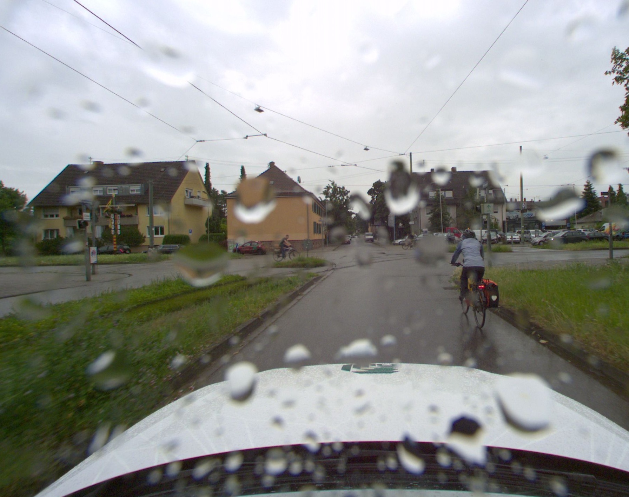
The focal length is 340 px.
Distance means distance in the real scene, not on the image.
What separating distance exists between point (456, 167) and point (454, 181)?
3.72 m

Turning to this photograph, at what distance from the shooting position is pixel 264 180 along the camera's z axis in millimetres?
44220

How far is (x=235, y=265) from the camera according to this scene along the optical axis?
2143 cm

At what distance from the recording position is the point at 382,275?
13.1 metres

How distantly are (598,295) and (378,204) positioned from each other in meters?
54.9

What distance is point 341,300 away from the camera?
817cm

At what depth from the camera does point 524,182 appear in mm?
37576

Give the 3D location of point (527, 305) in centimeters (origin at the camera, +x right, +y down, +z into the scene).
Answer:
(395, 104, 583)

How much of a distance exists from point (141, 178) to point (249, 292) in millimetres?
50190

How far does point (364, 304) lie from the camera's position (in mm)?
7667

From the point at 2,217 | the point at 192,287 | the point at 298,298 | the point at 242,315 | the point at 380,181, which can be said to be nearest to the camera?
the point at 242,315

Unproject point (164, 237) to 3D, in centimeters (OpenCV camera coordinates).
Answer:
(-1942, -157, 4864)

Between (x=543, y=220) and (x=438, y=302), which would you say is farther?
(x=543, y=220)

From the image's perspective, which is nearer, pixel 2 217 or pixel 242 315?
pixel 242 315

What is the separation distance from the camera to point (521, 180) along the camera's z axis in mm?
37680

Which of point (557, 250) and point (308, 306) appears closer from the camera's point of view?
point (308, 306)

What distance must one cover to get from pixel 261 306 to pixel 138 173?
52713mm

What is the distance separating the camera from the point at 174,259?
32029 mm

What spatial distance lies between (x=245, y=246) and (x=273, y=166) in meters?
12.8

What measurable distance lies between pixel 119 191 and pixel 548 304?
54179mm

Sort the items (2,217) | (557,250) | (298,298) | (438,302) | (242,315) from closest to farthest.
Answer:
(242,315) < (438,302) < (298,298) < (557,250) < (2,217)

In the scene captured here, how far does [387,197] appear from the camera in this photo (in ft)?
189

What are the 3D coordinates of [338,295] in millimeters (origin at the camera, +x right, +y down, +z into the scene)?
(667, 1180, 8741)
